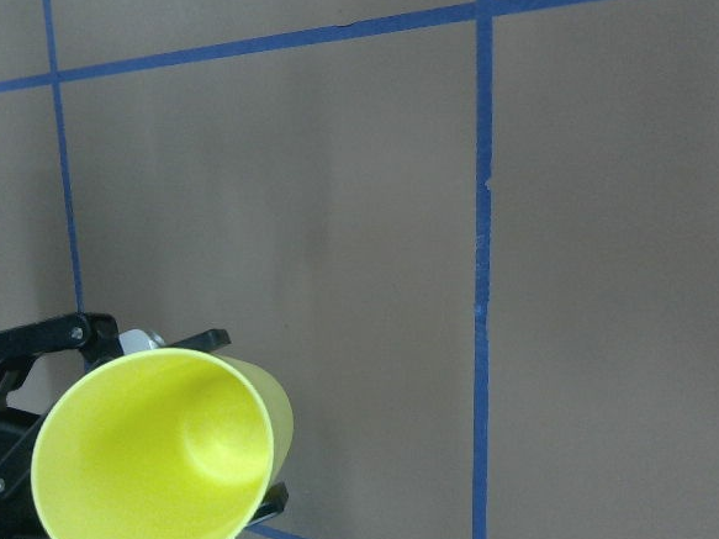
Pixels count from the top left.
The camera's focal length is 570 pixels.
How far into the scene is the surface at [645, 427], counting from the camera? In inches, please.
13.1 inches
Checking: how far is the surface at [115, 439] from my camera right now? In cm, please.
21.1 centimeters
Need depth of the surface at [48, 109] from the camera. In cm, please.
54.1 centimeters
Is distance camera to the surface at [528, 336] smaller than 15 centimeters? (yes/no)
no
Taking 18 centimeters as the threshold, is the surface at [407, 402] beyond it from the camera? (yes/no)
yes
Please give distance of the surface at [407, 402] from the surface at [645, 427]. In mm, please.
152 millimeters
